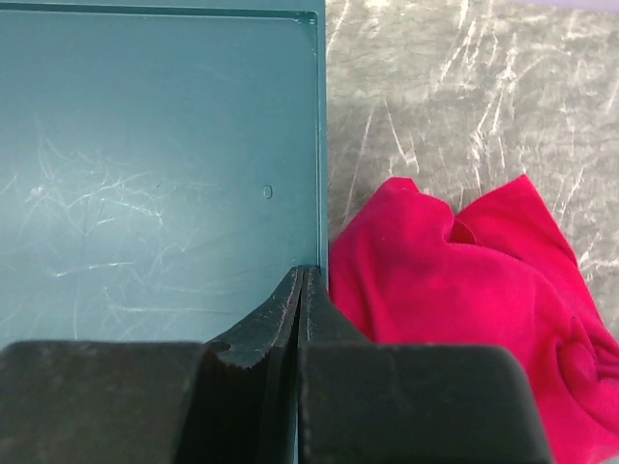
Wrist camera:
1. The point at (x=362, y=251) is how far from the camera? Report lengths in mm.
approx. 272 millimetres
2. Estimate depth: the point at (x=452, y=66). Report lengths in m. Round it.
approx. 0.32 metres
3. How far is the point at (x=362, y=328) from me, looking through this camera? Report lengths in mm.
approx. 273 millimetres
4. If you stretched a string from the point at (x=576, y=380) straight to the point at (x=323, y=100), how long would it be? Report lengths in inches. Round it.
approx. 10 inches
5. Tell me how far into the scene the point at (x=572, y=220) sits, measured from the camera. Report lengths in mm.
approx. 333 millimetres
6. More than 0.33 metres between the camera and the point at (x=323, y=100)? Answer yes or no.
no
